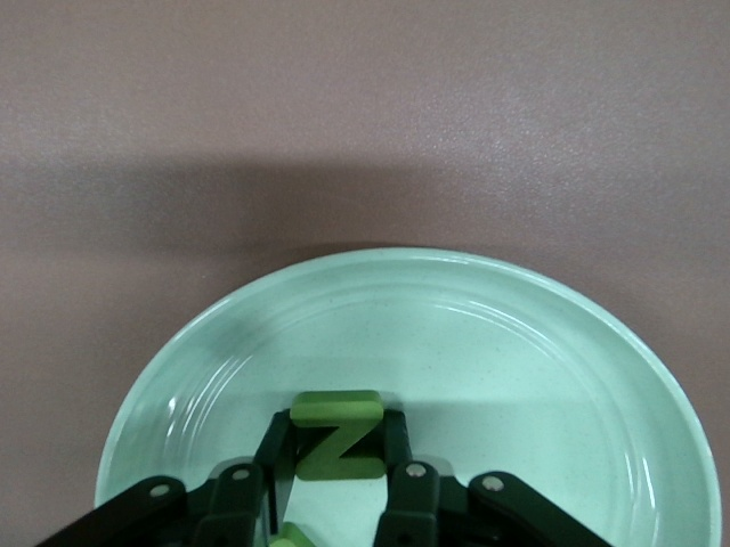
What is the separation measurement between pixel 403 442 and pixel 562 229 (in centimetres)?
8.6

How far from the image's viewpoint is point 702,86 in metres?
0.134

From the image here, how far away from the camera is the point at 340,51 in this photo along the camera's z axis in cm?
13.5

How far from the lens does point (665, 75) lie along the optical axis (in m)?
0.134

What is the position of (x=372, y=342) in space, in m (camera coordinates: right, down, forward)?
(0.002, 0.023, 0.150)

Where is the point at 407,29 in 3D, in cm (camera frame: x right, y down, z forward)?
(1.2, -7.5, 13.3)

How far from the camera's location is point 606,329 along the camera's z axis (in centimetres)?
12.6

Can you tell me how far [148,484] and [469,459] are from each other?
10.5 cm

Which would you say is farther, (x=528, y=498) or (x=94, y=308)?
(x=94, y=308)

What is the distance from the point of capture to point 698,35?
0.131 m

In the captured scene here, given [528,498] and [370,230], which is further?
[370,230]

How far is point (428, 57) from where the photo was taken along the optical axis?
13.5 cm

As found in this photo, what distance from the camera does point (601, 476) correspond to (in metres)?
0.155

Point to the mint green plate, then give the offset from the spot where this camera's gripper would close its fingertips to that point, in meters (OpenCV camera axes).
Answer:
(548, 376), offset (0.072, -0.025, -0.015)

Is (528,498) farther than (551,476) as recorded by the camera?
No

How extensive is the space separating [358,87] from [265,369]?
9.8 centimetres

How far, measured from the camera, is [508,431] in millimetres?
155

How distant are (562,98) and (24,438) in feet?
0.741
